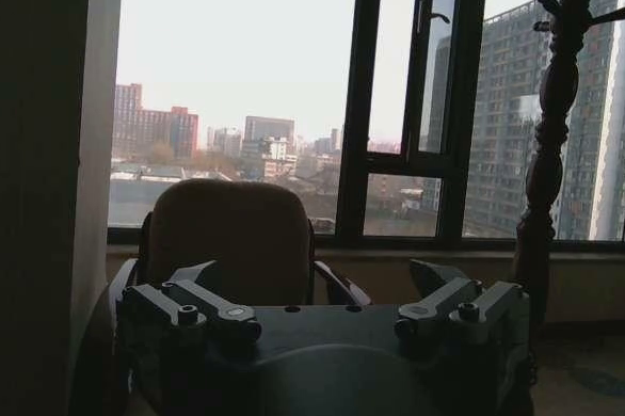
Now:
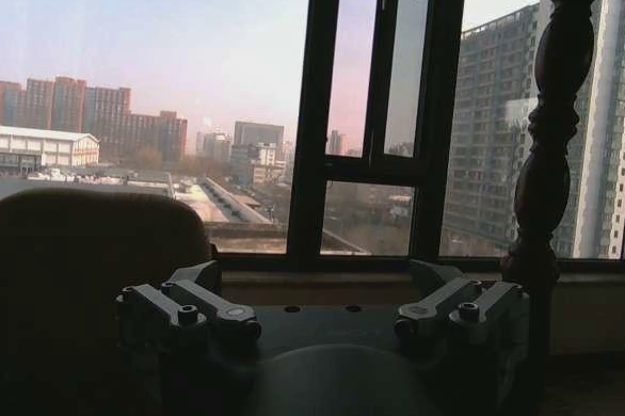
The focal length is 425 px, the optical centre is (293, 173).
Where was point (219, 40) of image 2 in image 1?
[229, 34]
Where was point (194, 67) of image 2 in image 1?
[205, 62]
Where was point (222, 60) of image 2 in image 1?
[232, 54]
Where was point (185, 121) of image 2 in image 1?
[196, 116]
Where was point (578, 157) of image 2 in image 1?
[594, 149]
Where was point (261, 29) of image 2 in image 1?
[272, 22]
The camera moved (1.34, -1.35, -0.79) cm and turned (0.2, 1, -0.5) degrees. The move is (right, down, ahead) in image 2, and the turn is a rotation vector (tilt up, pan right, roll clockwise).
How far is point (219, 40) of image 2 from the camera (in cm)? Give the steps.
Same point in image 1: (229, 34)
Lens distortion: small
Without the rotation = (229, 34) rotated by (-0.2, -1, 0.5) degrees = (223, 35)
Parallax in y = 35 − 40 = -5 px, too small to triangulate
Estimated depth ≈ 135.4 cm
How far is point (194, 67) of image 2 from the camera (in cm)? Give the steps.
Same point in image 1: (205, 62)
Lens distortion: small
Without the rotation = (205, 62) rotated by (-0.2, -1, 0.5) degrees = (198, 62)
Parallax in y = 62 − 67 = -5 px, too small to triangulate
Estimated depth ≈ 133.5 cm
